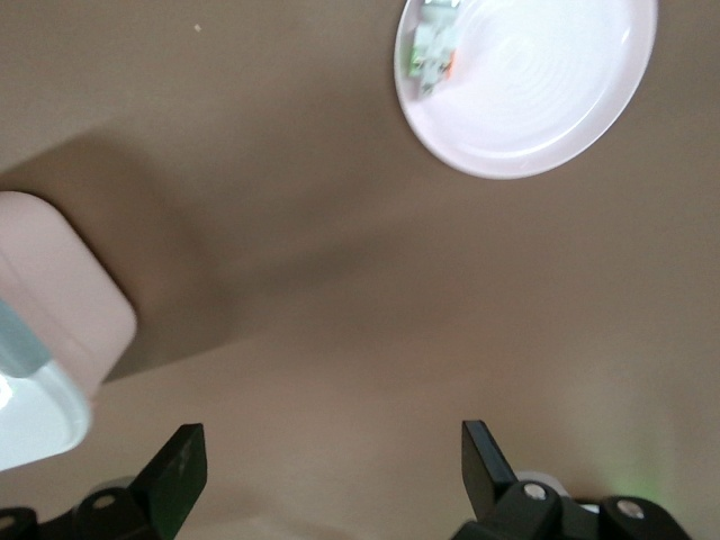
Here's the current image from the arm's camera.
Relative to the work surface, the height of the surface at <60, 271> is 6cm.
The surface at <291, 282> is 0cm above the work surface.
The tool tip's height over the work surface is 28cm.
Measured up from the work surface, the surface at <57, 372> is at 15cm.
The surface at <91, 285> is 4cm above the work surface.
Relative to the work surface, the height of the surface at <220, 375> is 0cm.
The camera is 39cm above the work surface.
